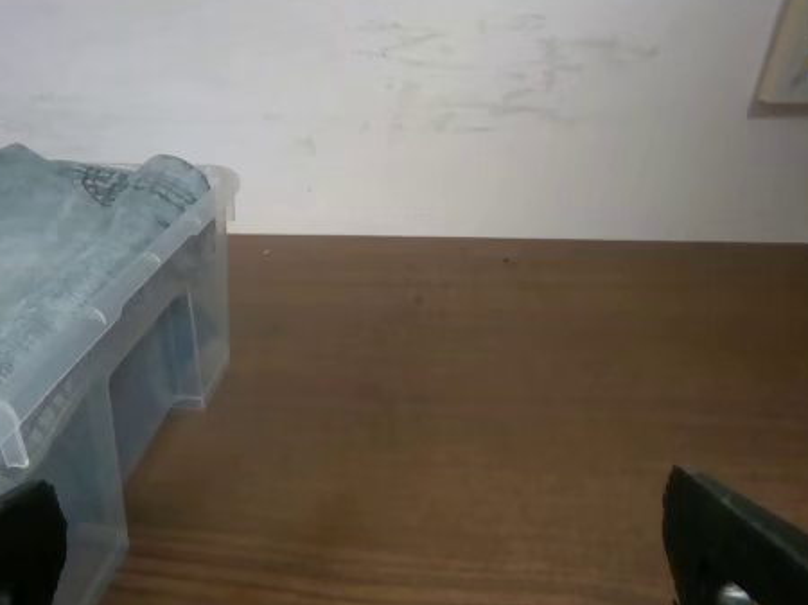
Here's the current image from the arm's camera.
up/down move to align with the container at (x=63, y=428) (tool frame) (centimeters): down: 6.3
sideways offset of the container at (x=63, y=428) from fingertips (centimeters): left: 10.4
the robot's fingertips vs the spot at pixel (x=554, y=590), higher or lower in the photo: higher
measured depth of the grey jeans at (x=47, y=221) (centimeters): 33.6
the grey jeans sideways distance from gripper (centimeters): left: 17.1
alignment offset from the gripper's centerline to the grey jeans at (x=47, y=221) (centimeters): left: 17.1; down: 2.8
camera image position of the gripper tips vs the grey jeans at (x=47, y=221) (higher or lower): lower
